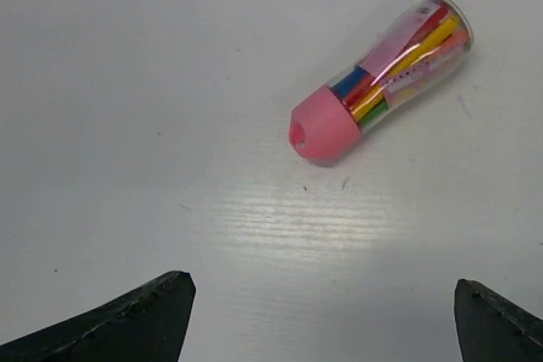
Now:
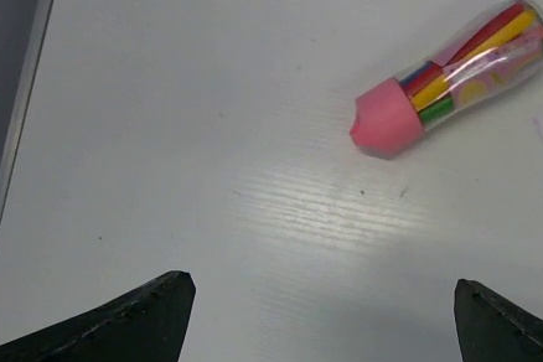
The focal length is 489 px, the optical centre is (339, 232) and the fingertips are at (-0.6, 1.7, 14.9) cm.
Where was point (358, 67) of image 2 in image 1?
[292, 78]
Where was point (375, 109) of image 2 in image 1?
[311, 117]
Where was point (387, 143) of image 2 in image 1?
[327, 148]
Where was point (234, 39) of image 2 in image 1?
[166, 62]
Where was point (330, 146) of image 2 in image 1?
[269, 150]
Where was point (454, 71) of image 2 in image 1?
[387, 80]
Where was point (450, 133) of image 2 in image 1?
[385, 129]
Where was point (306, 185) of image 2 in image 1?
[251, 189]
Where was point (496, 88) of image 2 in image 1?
[425, 86]
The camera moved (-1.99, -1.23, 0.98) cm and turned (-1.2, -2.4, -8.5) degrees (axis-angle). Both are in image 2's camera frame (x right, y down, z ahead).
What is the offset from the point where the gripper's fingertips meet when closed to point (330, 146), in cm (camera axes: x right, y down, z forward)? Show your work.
In image 1: (269, 150)
Lens distortion: small
Corrected for the turn = (269, 150) rotated by (1.2, 2.4, 8.5) degrees = (303, 132)
Disparity in x = 303 − 330 = -27 px
Pixels from centre = 303 − 339 = -36 px
Depth = (focal length × move right − pixels from centre × move ahead) ÷ disparity = (489 × (-1.99) − (-36) × 0.98) ÷ (-27) = (-973.11 − (-35.28)) ÷ (-27) = -937.83 ÷ (-27) = 34.7 cm
Right of the camera = (x − centre x) × depth ÷ focal length = (330 − 339) × 34.7 ÷ 489 = -0.6 cm
Down from the camera = (y − centre y) × depth ÷ focal length = (146 − 232) × 34.7 ÷ 489 = -6.1 cm
From the fingertips = (right, down, depth) − fingertips = (-0.6, -6.1, 34.7) − (-0.6, 1.7, 14.9) = (0.0, -7.8, 19.8) cm
Between the fingers? no
